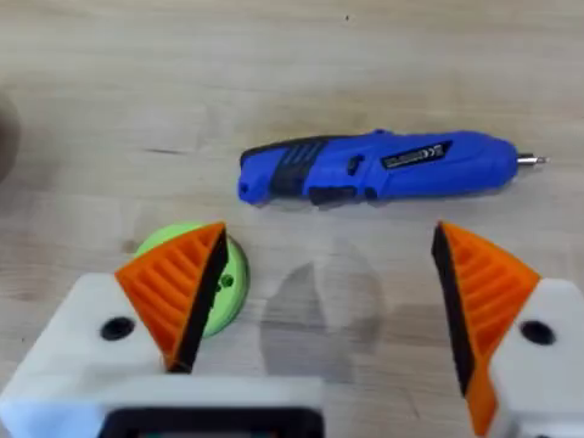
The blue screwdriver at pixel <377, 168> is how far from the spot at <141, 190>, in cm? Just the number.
20.1
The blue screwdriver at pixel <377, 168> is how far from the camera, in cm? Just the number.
31.3
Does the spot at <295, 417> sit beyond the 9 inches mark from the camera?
no
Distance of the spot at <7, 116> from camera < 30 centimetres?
no
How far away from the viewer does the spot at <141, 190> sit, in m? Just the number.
0.384
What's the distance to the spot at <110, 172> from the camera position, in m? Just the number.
0.393
